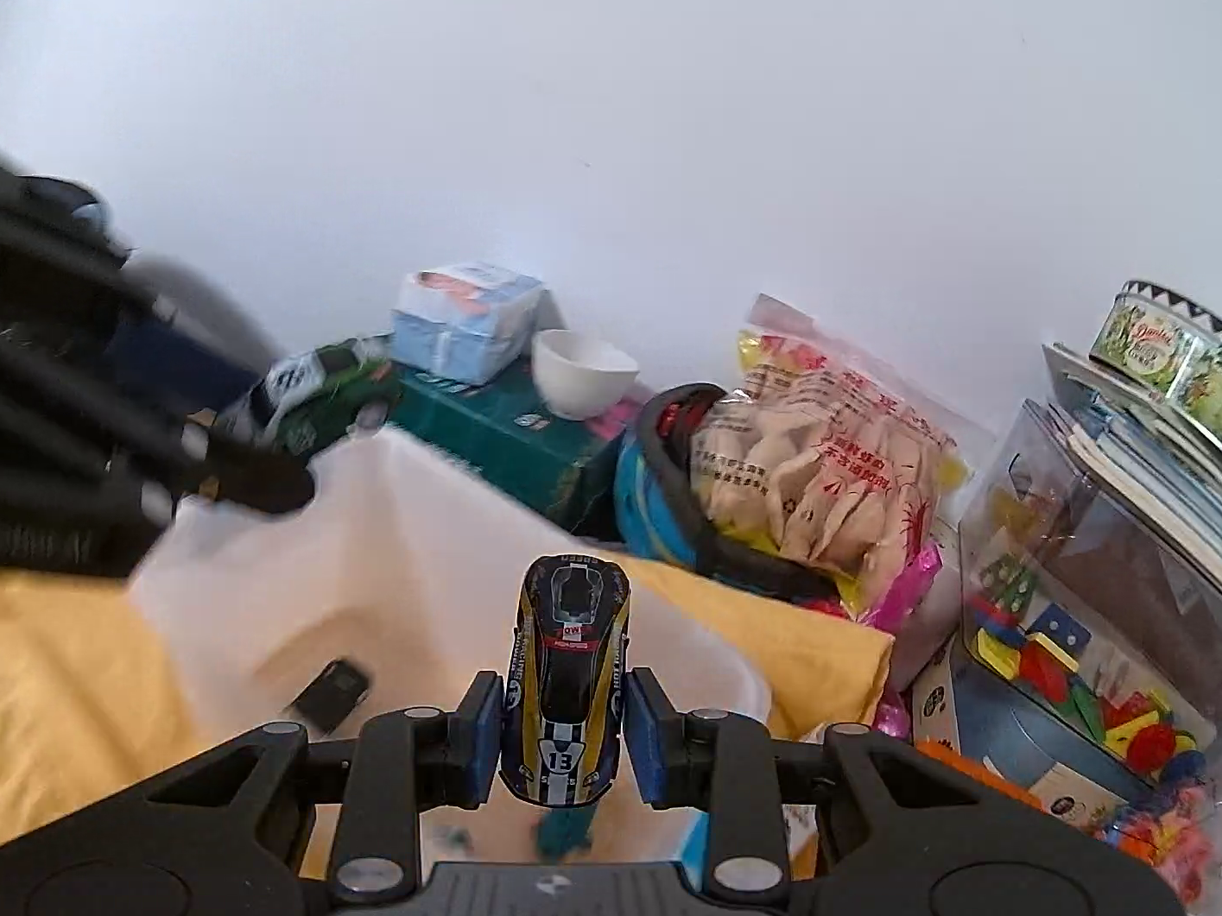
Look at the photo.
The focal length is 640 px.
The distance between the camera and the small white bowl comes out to 21.9 inches.
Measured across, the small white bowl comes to 3.5 inches.
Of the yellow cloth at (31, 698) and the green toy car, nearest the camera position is the green toy car.
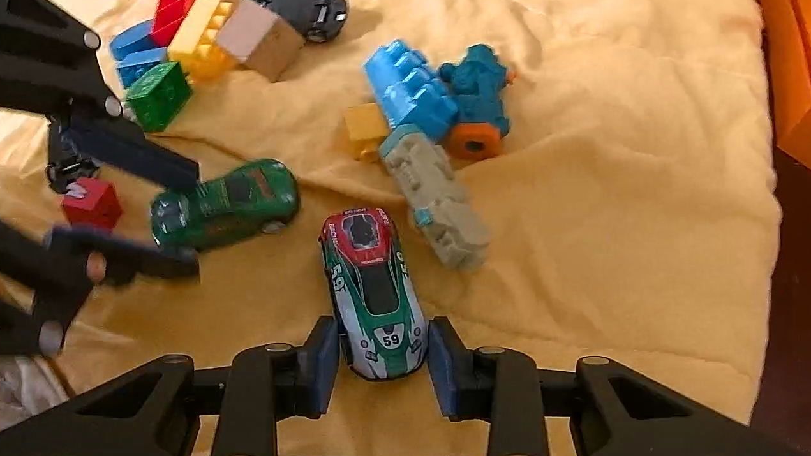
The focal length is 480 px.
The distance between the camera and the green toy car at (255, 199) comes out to 7.2 inches.
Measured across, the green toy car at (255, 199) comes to 1.1 inches.
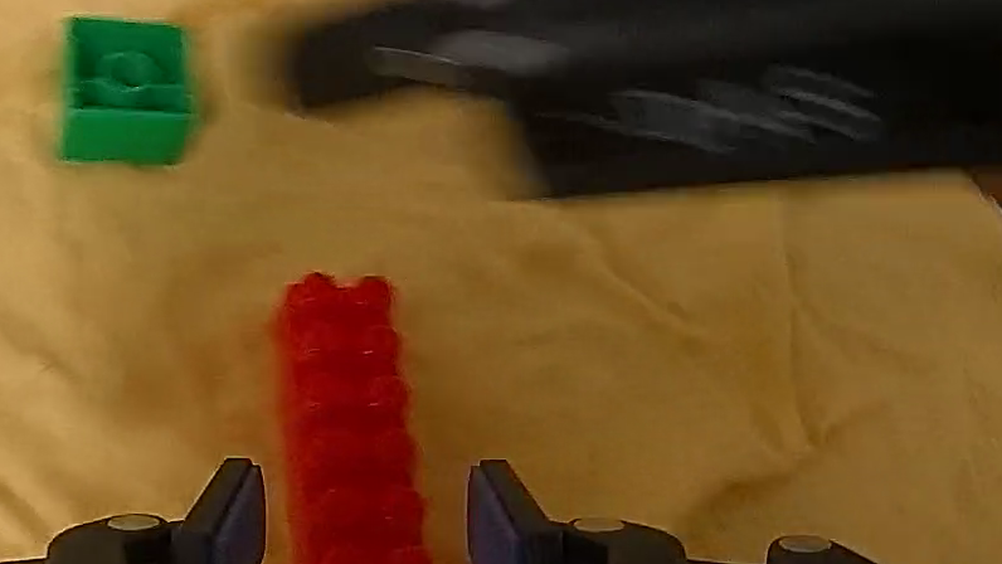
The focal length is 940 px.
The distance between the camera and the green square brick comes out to 8.7 inches.
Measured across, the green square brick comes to 1.3 inches.
